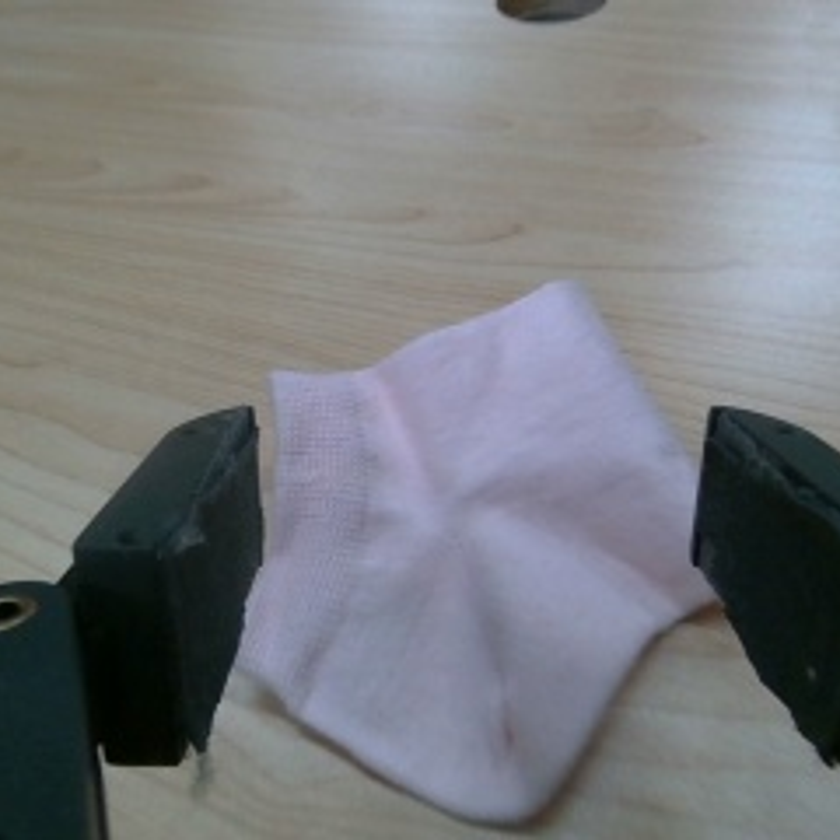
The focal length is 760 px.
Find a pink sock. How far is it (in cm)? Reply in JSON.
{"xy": [477, 572], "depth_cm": 16.5}
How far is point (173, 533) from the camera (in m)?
0.068
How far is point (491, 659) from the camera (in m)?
0.153
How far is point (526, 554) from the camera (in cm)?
16.7
